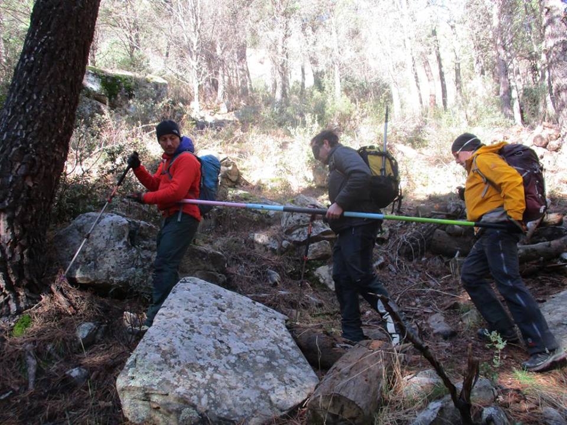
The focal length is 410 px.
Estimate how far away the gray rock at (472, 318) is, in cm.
446.1
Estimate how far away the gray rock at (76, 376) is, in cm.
328.3
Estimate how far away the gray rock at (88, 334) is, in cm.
368.9
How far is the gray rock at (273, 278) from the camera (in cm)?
572.9
